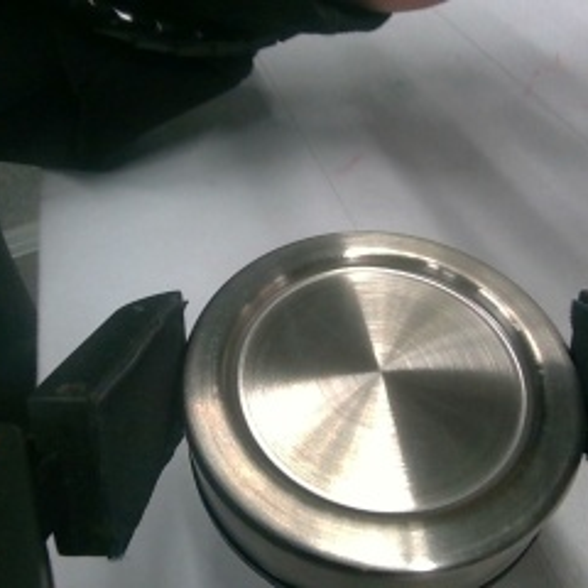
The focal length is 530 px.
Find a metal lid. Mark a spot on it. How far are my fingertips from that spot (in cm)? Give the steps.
Where the fingertips would meet: at (371, 324), depth: about 11.2 cm
Metal lid: at (385, 410), depth: about 8.1 cm
Forward = object depth - fingertip depth = 8.1 - 11.2 = -3.1 cm
Right of the fingertips: about 0.0 cm
Down from the fingertips: about 1.1 cm
Total distance = sqrt(forward^2 + right^2 + down^2) = sqrt((-3.1)^2 + 0.0^2 + 1.1^2) = 3.3 cm
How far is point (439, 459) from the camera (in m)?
0.08
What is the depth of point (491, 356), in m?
0.09
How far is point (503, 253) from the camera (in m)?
0.17
